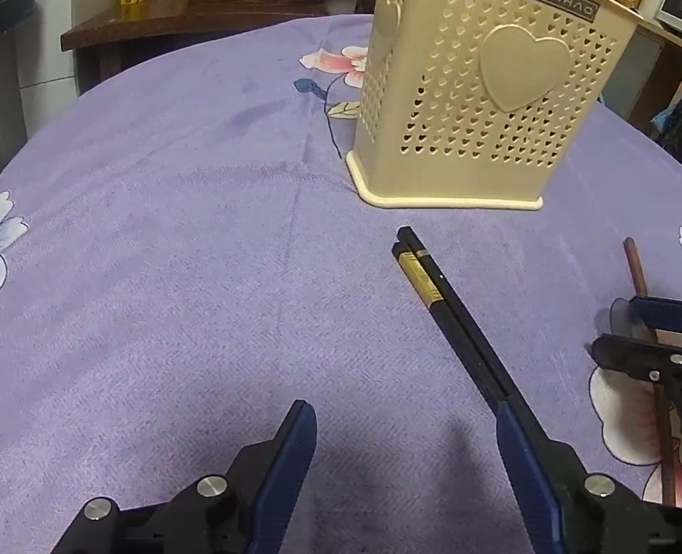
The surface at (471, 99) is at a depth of 19.0 centimetres.
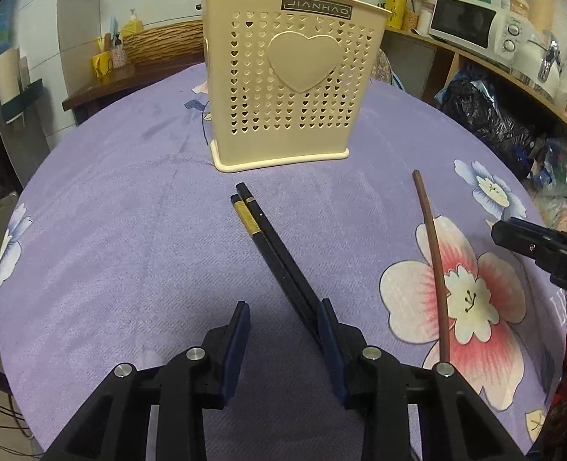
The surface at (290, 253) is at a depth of 15.6 centimetres.
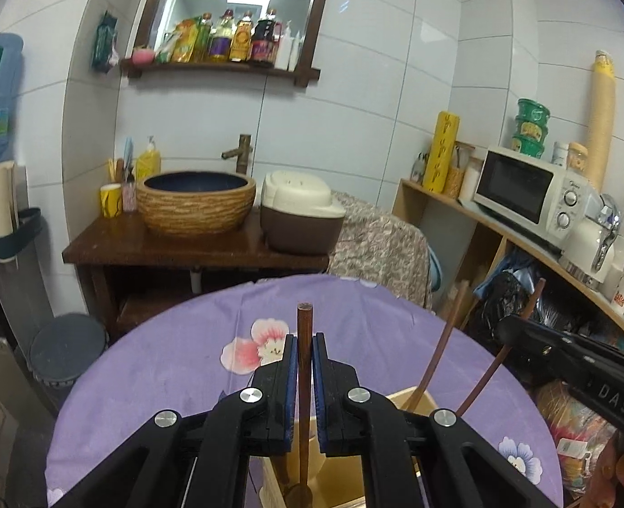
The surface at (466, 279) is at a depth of 108.2 centimetres.
